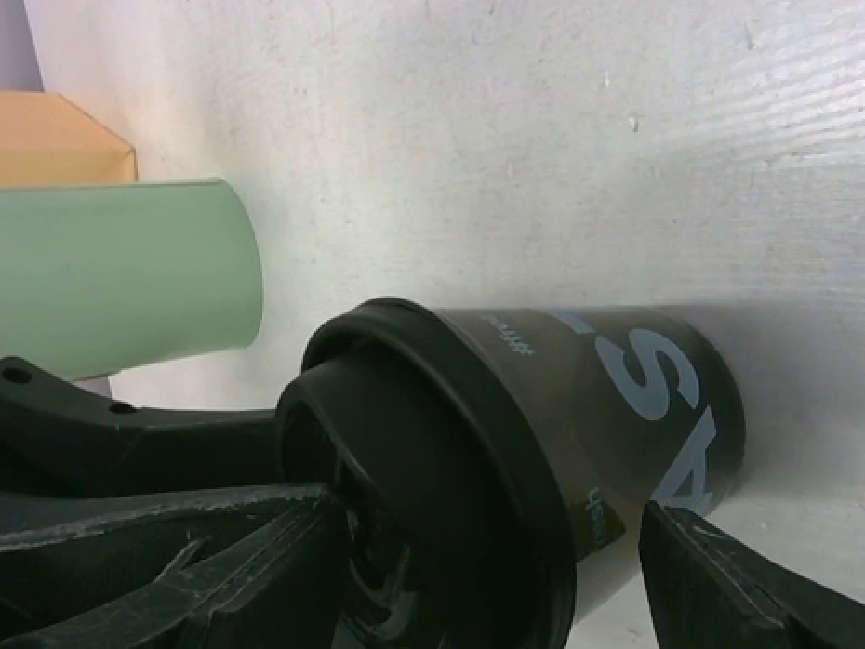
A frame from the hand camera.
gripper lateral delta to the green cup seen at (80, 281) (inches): left: 8.0
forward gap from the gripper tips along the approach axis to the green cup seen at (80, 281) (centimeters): 18.9
